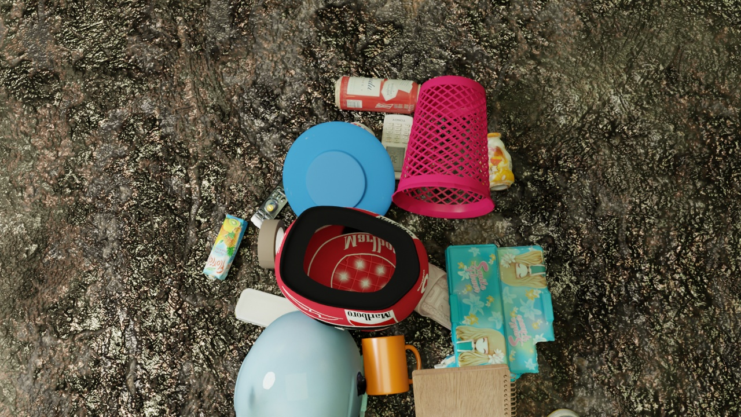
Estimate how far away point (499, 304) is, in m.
0.914
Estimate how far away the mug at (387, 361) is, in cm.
96.1
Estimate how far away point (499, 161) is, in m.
1.000
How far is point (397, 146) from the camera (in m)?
1.060
